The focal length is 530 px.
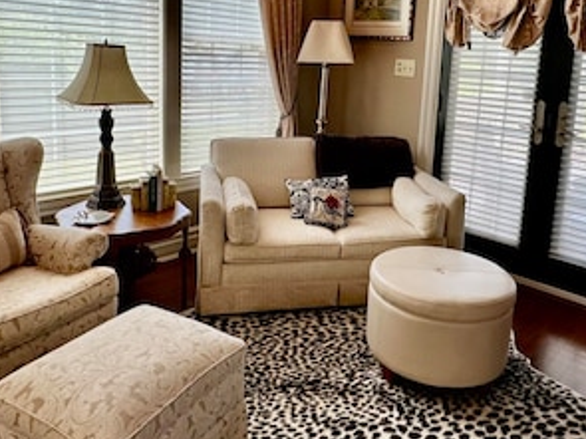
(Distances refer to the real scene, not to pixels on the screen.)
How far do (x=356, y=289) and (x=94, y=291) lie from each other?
4.21ft

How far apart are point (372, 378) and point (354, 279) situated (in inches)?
23.1

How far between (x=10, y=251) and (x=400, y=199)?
1946 millimetres

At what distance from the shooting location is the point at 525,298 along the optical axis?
3135mm

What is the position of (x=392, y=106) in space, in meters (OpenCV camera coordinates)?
(0.73, -0.83, 3.68)

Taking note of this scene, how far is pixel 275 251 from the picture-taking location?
104 inches

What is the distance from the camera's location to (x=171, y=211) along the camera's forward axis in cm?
260

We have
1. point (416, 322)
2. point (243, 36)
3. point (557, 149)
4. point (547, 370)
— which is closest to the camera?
point (416, 322)

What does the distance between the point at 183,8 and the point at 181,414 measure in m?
2.42

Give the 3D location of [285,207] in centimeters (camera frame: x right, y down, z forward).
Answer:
(-3, -9, 315)

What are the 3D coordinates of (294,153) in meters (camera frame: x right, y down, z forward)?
(0.02, -0.42, 3.19)

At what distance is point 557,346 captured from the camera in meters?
2.62

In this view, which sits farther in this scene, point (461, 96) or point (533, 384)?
point (461, 96)

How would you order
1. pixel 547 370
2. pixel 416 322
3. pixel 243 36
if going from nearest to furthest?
pixel 416 322 < pixel 547 370 < pixel 243 36

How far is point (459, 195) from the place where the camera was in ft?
9.13

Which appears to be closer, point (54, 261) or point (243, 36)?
point (54, 261)

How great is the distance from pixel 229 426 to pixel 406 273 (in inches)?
34.5

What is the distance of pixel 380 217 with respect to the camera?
2980mm

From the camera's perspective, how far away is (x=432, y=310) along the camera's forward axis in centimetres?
201

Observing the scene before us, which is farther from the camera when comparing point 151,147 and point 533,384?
point 151,147

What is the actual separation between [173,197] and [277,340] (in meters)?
0.85

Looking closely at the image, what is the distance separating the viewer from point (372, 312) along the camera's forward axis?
225 centimetres

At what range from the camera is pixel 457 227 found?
2.83 meters
